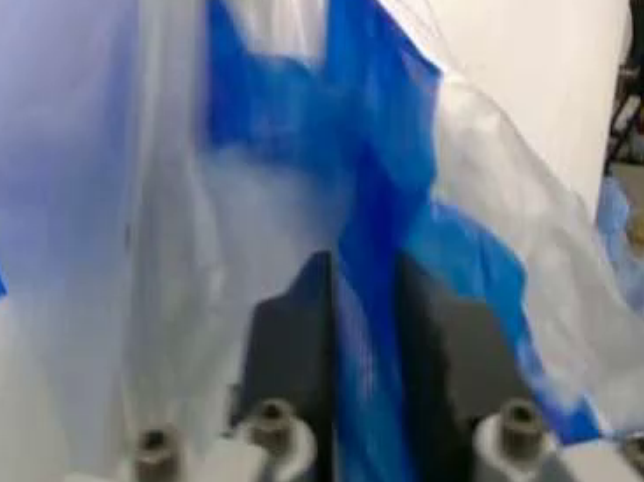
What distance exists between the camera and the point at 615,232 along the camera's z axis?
3.448 ft

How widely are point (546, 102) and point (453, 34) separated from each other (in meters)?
0.160

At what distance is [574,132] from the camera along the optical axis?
56.6 centimetres

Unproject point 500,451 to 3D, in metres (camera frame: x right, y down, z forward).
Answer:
(0.027, 0.024, 0.085)

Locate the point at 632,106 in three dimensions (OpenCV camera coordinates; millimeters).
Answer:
(1435, -465, 2673)

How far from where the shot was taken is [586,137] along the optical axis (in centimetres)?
59.1

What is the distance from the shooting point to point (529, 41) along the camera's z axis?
47.3cm

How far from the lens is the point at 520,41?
1.511ft

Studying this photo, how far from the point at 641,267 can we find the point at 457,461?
3.387 feet

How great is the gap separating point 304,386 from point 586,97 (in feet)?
1.845

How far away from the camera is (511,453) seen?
0.085m

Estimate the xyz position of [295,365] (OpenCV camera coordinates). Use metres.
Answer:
(-0.005, 0.017, 0.103)

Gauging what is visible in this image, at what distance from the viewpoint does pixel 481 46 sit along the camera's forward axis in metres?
0.421

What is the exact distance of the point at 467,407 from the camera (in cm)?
9.2

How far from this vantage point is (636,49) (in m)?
2.544
